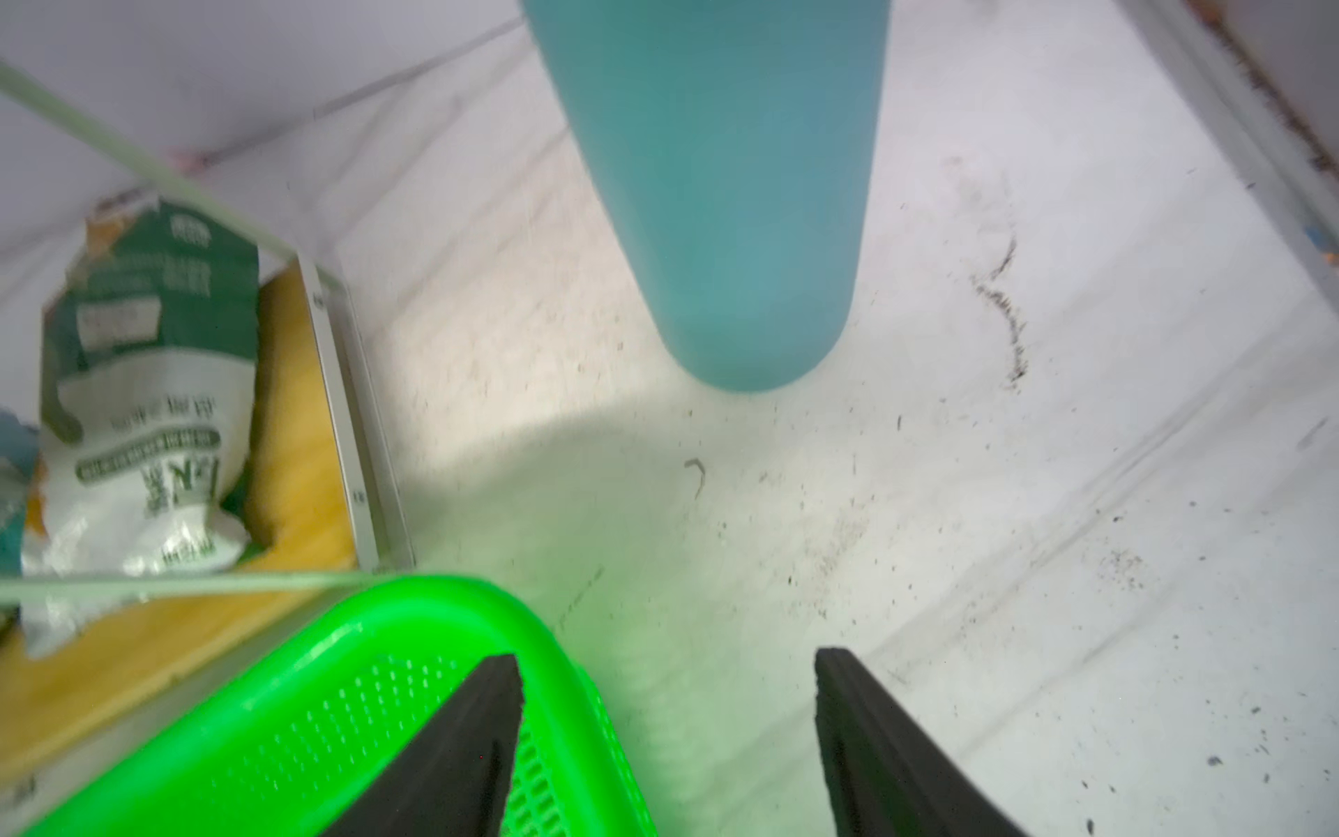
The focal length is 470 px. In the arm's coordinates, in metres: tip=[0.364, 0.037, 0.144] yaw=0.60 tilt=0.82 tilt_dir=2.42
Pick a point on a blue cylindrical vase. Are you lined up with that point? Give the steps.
Blue cylindrical vase: pixel (725, 182)
Spot straight below the gripper: (735, 622)
Gap right in the picture ≈ 0.017 m (measured in the arm's xy plane; from this camera angle, the point appears left of the landing spot)
Gap up in the picture ≈ 0.101 m
Picture right, in the arm's axes = (cos(yaw), sin(yaw)) = (cos(0.60), sin(0.60)) = (0.825, 0.565)
Picture up, in the arm's axes = (-sin(yaw), cos(yaw)) = (-0.565, 0.825)
Move = gap right * picture right + gap up * picture up = 0.017 * (0.825, 0.565) + 0.101 * (-0.565, 0.825) = (-0.043, 0.093) m
Target = tip + move = (0.364, 0.037) + (-0.043, 0.093) = (0.321, 0.130) m
Distance to move = sqrt((-0.043)^2 + 0.093^2) = 0.102 m
Lined up (within 0.02 m)? 0.102 >= 0.02, so no
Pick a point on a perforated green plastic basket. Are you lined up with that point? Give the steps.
Perforated green plastic basket: pixel (405, 622)
Spot straight below the gripper: (735, 622)
Gap right in the picture ≈ -0.098 m
Gap up in the picture ≈ 0.003 m
Picture right, in the arm's axes = (cos(yaw), sin(yaw)) = (cos(0.60), sin(0.60)) = (0.825, 0.565)
Picture up, in the arm's axes = (-sin(yaw), cos(yaw)) = (-0.565, 0.825)
Move = gap right * picture right + gap up * picture up = -0.098 * (0.825, 0.565) + 0.003 * (-0.565, 0.825) = (-0.083, -0.053) m
Target = tip + move = (0.364, 0.037) + (-0.083, -0.053) = (0.281, -0.016) m
Distance to move = sqrt((-0.083)^2 + (-0.053)^2) = 0.098 m
Lined up (within 0.02 m)? 0.098 >= 0.02, so no
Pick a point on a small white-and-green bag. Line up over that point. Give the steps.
Small white-and-green bag: pixel (144, 434)
Spot straight below the gripper: (735, 622)
Gap right in the picture ≈ -0.280 m
Gap up in the picture ≈ 0.078 m
Picture right, in the arm's axes = (cos(yaw), sin(yaw)) = (cos(0.60), sin(0.60)) = (0.825, 0.565)
Picture up, in the arm's axes = (-sin(yaw), cos(yaw)) = (-0.565, 0.825)
Move = gap right * picture right + gap up * picture up = -0.280 * (0.825, 0.565) + 0.078 * (-0.565, 0.825) = (-0.275, -0.094) m
Target = tip + move = (0.364, 0.037) + (-0.275, -0.094) = (0.089, -0.057) m
Distance to move = sqrt((-0.275)^2 + (-0.094)^2) = 0.291 m
Lined up already (within 0.02 m)? 0.291 >= 0.02, so no
